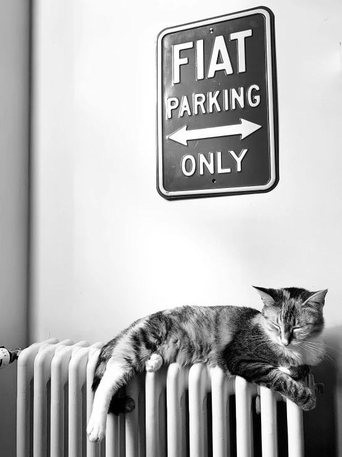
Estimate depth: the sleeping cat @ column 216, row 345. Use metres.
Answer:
about 1.17 m
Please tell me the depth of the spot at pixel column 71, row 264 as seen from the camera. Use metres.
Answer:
about 1.40 m
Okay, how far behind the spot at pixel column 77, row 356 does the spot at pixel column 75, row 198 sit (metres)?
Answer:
about 0.18 m
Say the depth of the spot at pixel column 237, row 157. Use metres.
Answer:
about 1.27 m
